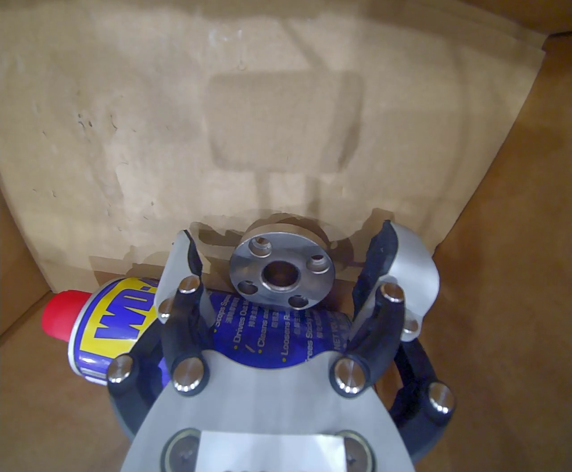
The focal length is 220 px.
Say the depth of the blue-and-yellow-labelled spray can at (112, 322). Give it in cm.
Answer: About 10.9 cm
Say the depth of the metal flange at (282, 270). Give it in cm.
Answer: About 11.8 cm
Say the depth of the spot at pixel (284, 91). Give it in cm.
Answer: About 8.8 cm
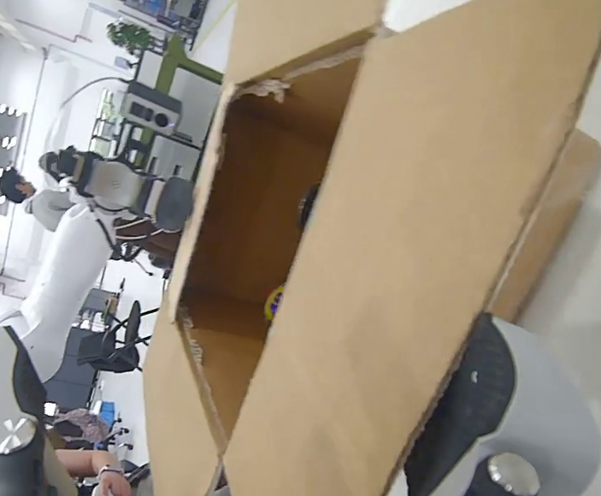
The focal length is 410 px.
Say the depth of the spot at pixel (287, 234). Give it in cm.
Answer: About 51.4 cm
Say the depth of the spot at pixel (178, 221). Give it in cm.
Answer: About 43.3 cm
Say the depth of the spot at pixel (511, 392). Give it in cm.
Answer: About 7.9 cm
